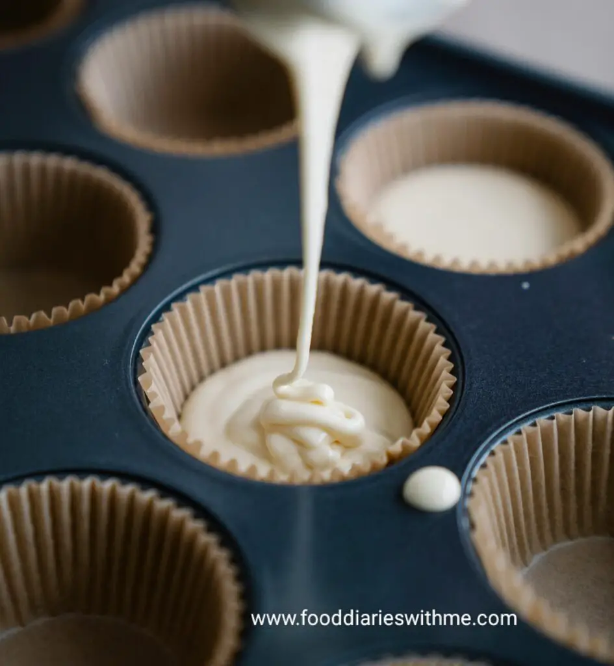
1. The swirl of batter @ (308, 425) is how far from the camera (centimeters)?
33 centimeters
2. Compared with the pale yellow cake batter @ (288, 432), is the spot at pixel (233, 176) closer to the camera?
no
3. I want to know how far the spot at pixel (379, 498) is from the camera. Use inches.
12 inches
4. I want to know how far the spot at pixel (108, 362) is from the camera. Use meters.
0.33 meters
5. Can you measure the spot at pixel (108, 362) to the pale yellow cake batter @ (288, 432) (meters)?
0.04 meters
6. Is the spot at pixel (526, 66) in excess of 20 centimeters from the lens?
yes
